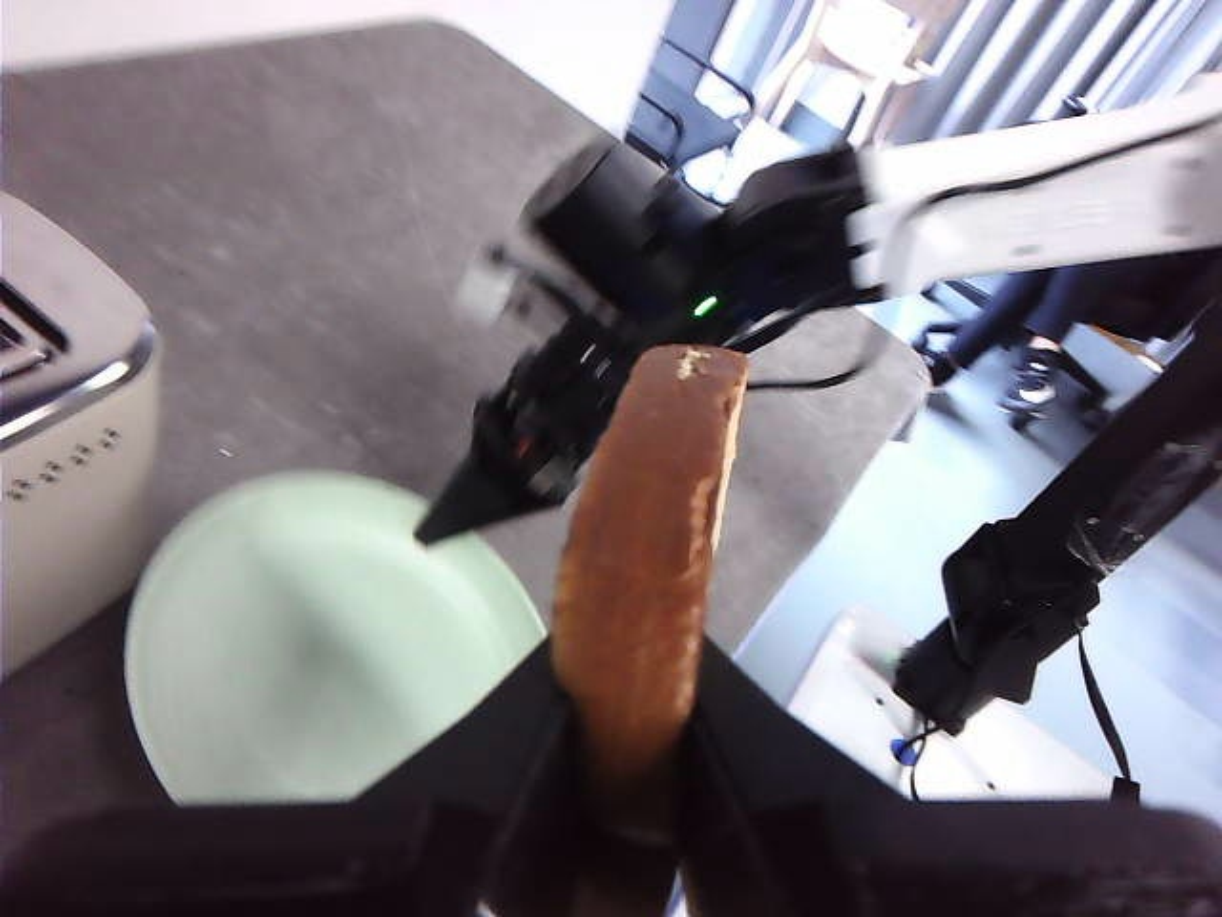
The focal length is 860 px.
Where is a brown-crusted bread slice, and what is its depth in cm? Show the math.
Pixel: (646, 520)
Edges: (559, 569), (704, 592)
Size in the image = sqrt((704 - 559)**2 + (592 - 569)**2) = 147 px
Actual size ~ 1.6 cm
Depth = focal length * actual size / size in the image = 860 * 1.6 / 147 = 9.4 cm
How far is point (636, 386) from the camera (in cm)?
11.9
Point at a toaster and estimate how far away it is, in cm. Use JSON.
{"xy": [79, 339], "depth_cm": 34.8}
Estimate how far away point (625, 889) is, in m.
0.099
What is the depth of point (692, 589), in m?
0.092
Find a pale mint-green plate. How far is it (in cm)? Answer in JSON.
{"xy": [308, 644], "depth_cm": 47.5}
